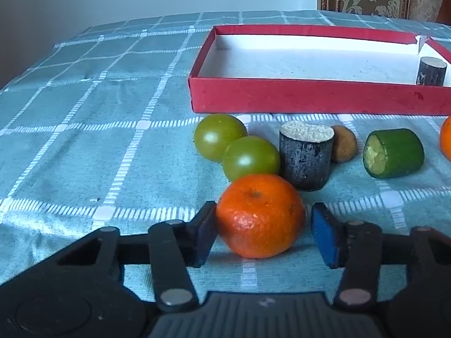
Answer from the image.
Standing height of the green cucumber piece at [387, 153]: 1.1 inches
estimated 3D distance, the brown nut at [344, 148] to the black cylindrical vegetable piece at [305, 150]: 1.5 inches
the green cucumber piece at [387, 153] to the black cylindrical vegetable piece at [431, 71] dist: 7.1 inches
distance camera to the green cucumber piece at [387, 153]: 7.3 inches
